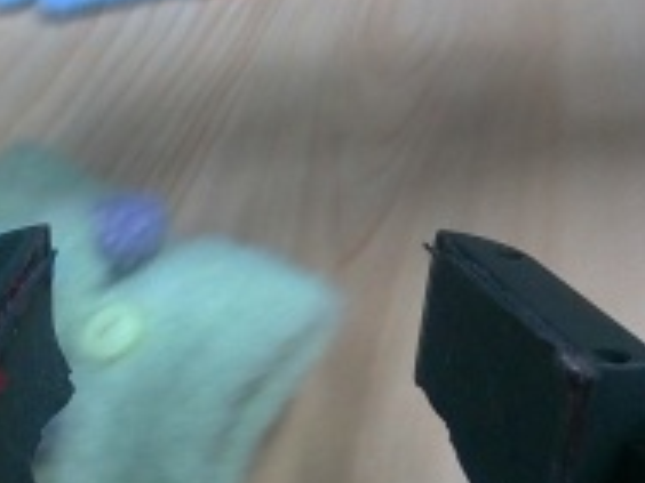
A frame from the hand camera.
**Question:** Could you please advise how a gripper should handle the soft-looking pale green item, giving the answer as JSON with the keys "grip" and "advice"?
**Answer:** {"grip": "gentle pinch", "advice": "Grasp a fold of the soft material and lift slowly, without tugging on the small round parts."}

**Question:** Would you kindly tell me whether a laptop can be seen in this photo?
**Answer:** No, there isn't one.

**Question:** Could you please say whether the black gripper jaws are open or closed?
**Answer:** The black gripper jaws are open.

**Question:** Depth of the spot at (578, 402) from the viewer? Roughly is fine.
**Answer:** 76 mm

**Question:** How far does the camera sit from the spot at (399, 323)? Roughly is fine.
**Answer:** 168 mm

**Question:** The spot at (516, 145) farther than the spot at (46, 392) by? Roughly is fine.
**Answer:** 119 mm

**Question:** Distance of the spot at (166, 364) from the lens? Roughly is fine.
**Answer:** 131 mm

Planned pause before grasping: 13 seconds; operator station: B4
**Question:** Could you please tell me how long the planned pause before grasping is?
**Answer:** 13 seconds

